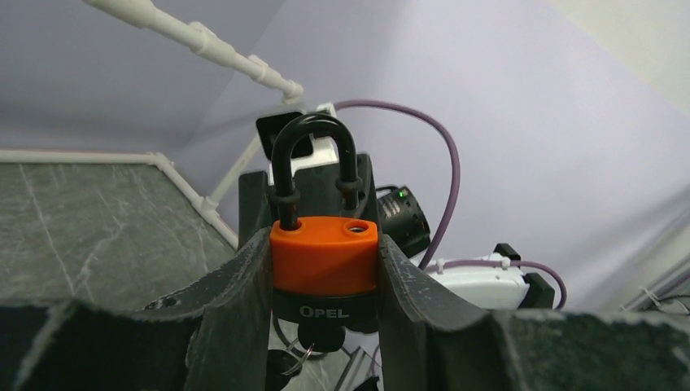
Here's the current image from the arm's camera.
Of the point at (367, 174) and the point at (507, 177), the one nearer the lens is the point at (367, 174).
From the camera's viewpoint, the farther of the point at (27, 162) and the point at (246, 107) is the point at (246, 107).
From the camera's viewpoint, the closer of the point at (386, 252) and the point at (246, 226) is the point at (386, 252).
